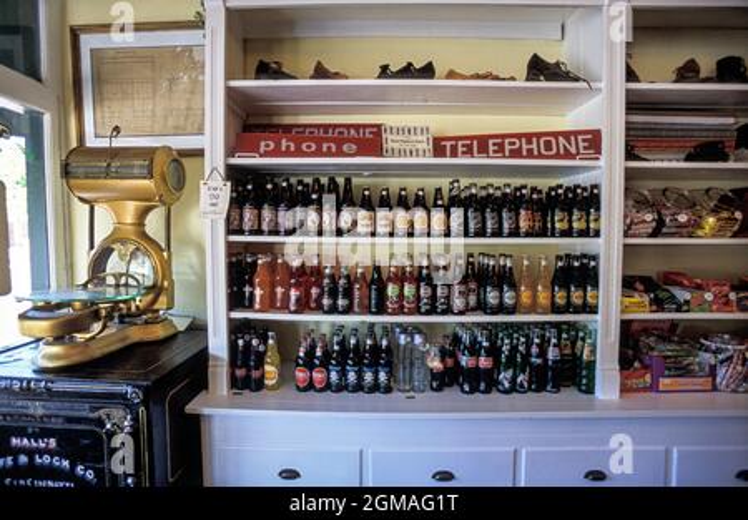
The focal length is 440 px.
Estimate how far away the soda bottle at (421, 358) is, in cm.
181.0
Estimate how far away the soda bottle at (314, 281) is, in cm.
178.3
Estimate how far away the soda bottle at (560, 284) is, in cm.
174.3
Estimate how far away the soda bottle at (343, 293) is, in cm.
173.6
